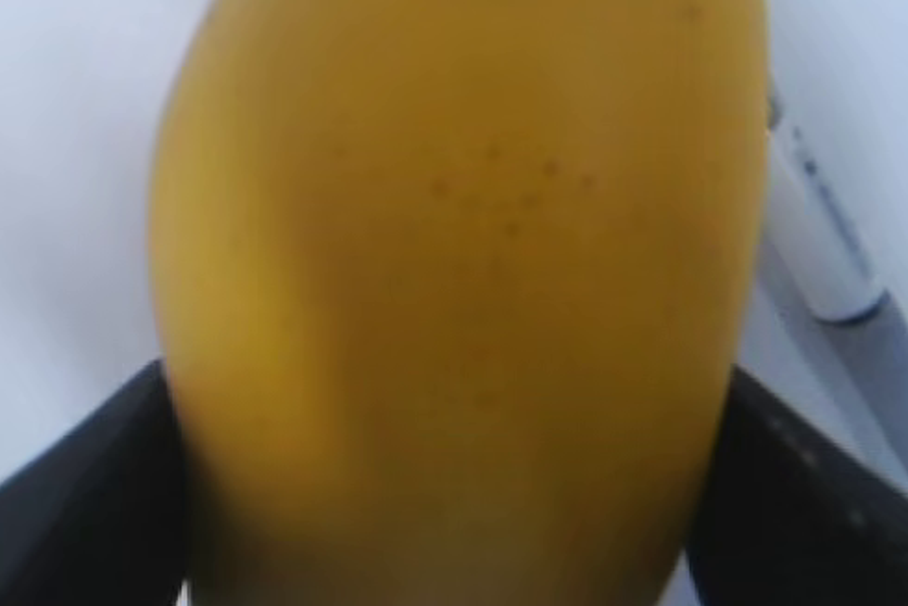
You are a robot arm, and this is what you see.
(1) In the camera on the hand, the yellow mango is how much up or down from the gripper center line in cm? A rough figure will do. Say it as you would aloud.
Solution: Up by five centimetres
